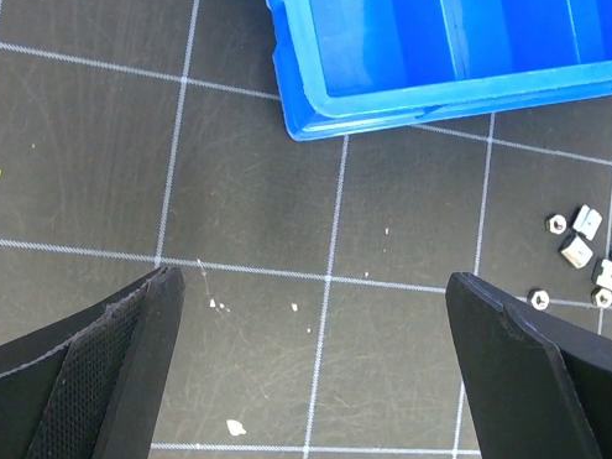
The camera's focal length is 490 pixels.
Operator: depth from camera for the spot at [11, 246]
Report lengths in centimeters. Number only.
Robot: 27.2
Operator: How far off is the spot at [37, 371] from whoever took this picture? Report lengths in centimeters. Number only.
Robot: 7.6
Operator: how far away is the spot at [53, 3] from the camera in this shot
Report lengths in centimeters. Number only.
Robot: 27.8
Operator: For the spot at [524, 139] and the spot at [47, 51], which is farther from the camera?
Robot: spot at [524, 139]
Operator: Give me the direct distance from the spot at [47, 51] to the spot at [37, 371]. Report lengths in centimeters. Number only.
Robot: 25.8
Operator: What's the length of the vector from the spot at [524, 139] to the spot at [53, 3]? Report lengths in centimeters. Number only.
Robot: 31.4
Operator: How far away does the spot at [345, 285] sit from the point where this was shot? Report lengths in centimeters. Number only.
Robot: 31.2
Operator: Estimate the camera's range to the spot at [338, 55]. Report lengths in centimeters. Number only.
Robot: 30.9
